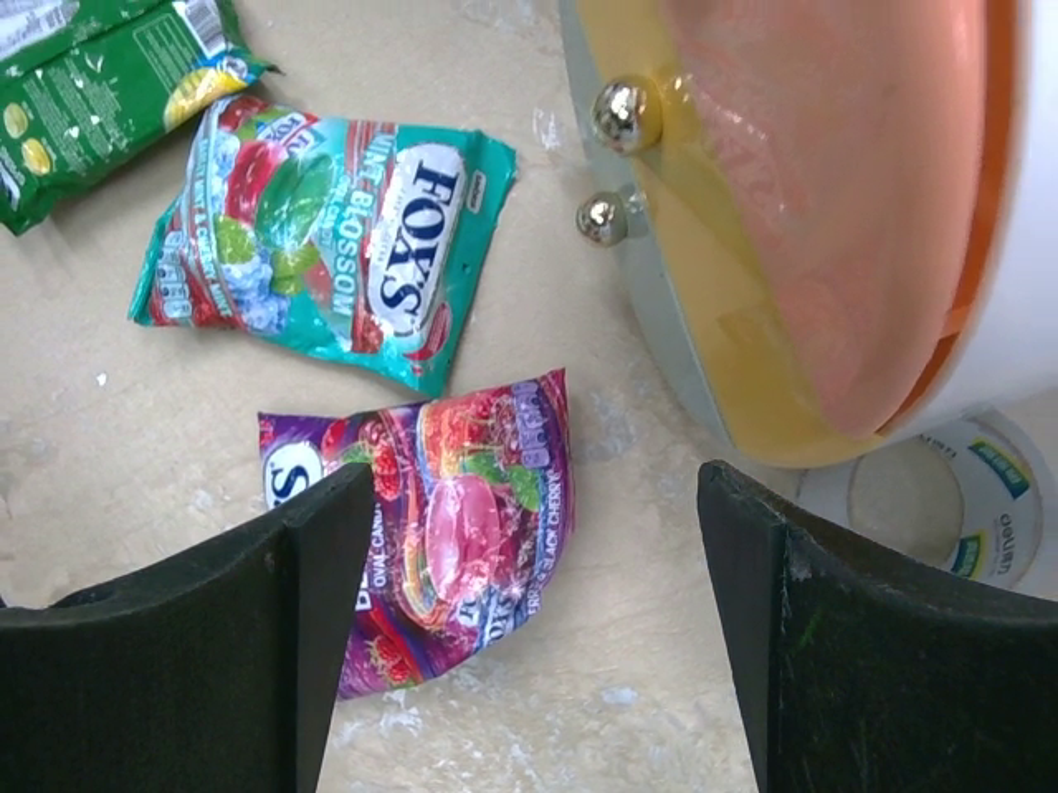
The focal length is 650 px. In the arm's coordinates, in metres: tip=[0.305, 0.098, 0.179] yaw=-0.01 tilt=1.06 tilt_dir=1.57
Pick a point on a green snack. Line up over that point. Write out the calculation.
Green snack: pixel (104, 75)
Going straight down, the gripper lands at: (542, 493)
Gap right in the picture ≈ -0.214 m
Gap up in the picture ≈ 0.205 m
Picture right, in the arm's axes = (cos(yaw), sin(yaw)) = (cos(-0.01), sin(-0.01)) = (1.000, -0.010)
Picture up, in the arm's axes = (-sin(yaw), cos(yaw)) = (0.010, 1.000)
Move = gap right × picture right + gap up × picture up = -0.214 × (1.000, -0.010) + 0.205 × (0.010, 1.000) = (-0.212, 0.207) m
Goal = tip + move = (0.305, 0.098) + (-0.212, 0.207) = (0.093, 0.305) m
Length of the move = √((-0.212)² + 0.207²) = 0.296 m
Lined up already (within 0.02 m)? 0.296 ≥ 0.02, so no
